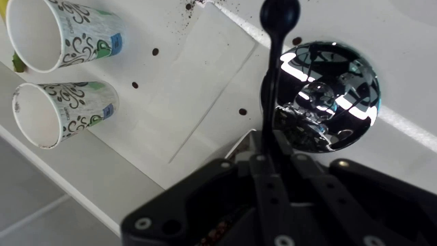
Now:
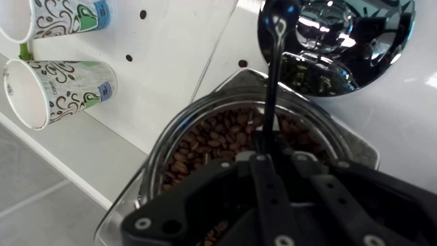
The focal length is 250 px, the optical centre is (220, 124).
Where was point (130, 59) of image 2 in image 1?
[136, 86]
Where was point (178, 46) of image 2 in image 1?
[185, 85]
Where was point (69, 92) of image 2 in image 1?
[79, 116]
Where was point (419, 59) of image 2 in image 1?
[378, 135]
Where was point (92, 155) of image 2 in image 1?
[90, 172]
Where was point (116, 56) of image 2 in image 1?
[122, 81]
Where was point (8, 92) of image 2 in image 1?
[15, 109]
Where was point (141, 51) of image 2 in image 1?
[148, 81]
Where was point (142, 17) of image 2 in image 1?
[154, 53]
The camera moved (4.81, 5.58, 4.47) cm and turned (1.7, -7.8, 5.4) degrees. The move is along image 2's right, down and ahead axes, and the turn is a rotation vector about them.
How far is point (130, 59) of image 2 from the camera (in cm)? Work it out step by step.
Same point in image 1: (136, 86)
Lens distortion: small
Without the rotation = (136, 86) rotated by (-1.7, 7.8, -5.4) degrees = (170, 101)
Shift in y = 101 - 59 = 42 px
Pixels from centre = 101 - 124 = -23 px
Depth = (focal length * move down - pixels from centre * move ahead) / shift = (250 * 5.58 - (-23) * 4.47) / 42 = (1395 - (-102.81)) / 42 = 1497.81 / 42 = 35.7 cm
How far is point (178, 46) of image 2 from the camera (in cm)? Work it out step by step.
Same point in image 1: (185, 85)
Lens distortion: small
Without the rotation = (185, 85) rotated by (-1.7, 7.8, -5.4) degrees = (216, 95)
Shift in y = 95 - 46 = 49 px
Pixels from centre = 95 - 124 = -29 px
Depth = (focal length * move down - pixels from centre * move ahead) / shift = (250 * 5.58 - (-29) * 4.47) / 49 = (1395 - (-129.63)) / 49 = 1524.63 / 49 = 31.1 cm
